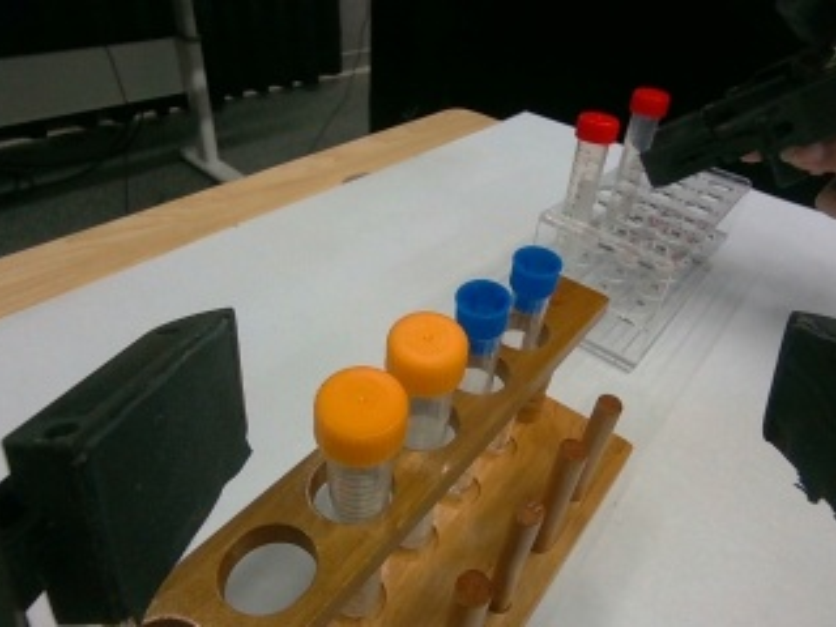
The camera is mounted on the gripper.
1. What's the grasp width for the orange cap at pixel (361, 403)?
2.0 centimetres
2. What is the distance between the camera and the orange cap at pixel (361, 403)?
Roughly 12.4 centimetres from the viewpoint.
